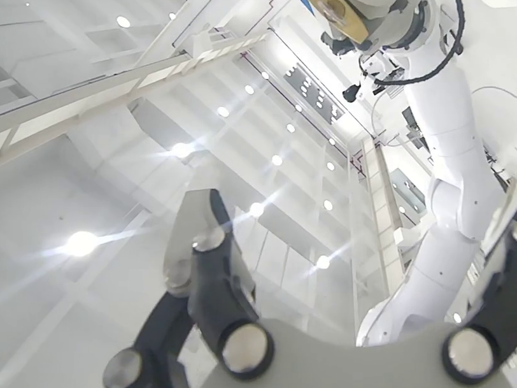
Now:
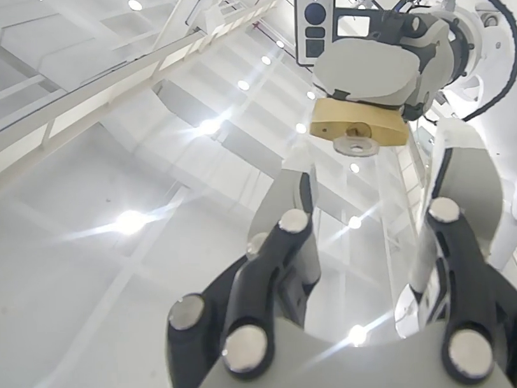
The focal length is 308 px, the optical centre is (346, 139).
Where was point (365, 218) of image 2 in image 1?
[334, 258]
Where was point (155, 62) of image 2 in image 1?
[134, 79]
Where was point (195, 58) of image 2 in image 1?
[176, 80]
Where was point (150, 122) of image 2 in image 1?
[120, 139]
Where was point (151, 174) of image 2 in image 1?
[113, 193]
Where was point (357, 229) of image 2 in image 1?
[325, 270]
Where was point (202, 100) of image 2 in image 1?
[178, 122]
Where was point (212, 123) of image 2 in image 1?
[186, 147]
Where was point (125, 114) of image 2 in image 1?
[95, 128]
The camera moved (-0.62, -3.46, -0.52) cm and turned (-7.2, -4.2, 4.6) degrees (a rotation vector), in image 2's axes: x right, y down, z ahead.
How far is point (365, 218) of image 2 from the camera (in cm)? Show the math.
Match in image 1: (334, 258)
Lens distortion: small
Corrected for the turn = (334, 258) rotated by (7.2, 4.2, -4.6) degrees = (364, 215)
Disparity in y = 215 − 218 = -3 px, too small to triangulate
Depth ≈ 494.2 cm
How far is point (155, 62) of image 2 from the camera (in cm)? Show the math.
Match in image 1: (134, 79)
Lens distortion: too large to triangulate
Depth ≈ 370.8 cm
